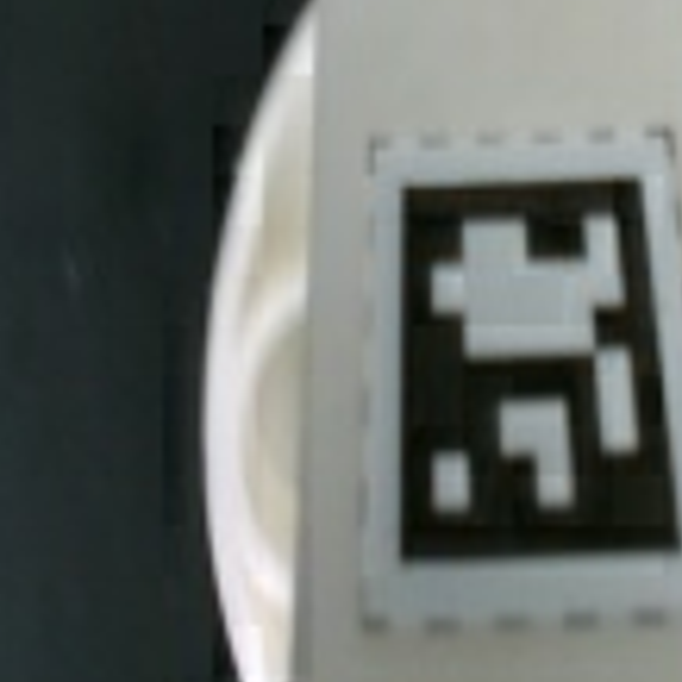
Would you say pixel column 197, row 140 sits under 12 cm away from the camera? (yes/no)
No
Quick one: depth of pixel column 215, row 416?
Approximately 16.3 cm
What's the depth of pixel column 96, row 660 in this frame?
Approximately 18.3 cm
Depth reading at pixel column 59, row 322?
Approximately 17.8 cm
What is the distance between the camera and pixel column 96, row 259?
Approximately 17.8 cm
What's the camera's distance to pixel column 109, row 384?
Approximately 17.9 cm
